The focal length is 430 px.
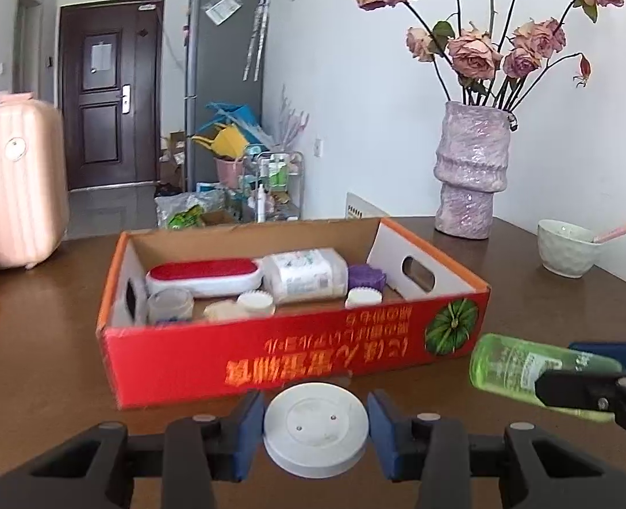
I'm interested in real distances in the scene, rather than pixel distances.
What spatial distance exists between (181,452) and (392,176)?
4.649 feet

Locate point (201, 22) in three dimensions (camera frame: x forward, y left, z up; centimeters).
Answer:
(265.6, 78.3, 165.7)

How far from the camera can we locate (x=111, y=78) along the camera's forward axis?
156.75 inches

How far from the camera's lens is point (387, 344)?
1.127 ft

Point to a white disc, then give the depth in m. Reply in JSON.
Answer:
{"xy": [315, 437], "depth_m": 0.132}

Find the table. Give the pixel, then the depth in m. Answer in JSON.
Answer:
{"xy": [5, 370], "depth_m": 0.310}

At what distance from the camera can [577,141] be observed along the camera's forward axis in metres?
0.690

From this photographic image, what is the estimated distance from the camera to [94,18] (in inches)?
144.05

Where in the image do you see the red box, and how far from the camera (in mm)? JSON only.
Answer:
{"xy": [298, 364], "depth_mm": 321}

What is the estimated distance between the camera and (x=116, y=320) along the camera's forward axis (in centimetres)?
29.8

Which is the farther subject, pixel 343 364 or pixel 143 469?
pixel 343 364

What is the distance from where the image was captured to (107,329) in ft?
0.863

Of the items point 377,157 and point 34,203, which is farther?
point 377,157

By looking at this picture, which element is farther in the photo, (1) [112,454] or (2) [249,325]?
(2) [249,325]

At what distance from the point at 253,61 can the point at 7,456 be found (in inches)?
121.41

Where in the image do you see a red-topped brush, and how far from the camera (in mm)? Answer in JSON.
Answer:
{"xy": [203, 276], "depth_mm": 451}

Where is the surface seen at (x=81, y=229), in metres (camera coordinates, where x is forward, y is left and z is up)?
(3.050, 1.821, 0.233)

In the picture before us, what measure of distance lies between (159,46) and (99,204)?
182.8 centimetres

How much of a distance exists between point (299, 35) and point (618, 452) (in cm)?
240.4

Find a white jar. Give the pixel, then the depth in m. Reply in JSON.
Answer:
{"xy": [304, 275], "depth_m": 0.446}

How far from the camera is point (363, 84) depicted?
156.7 cm

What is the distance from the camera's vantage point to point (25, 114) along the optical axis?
0.444m
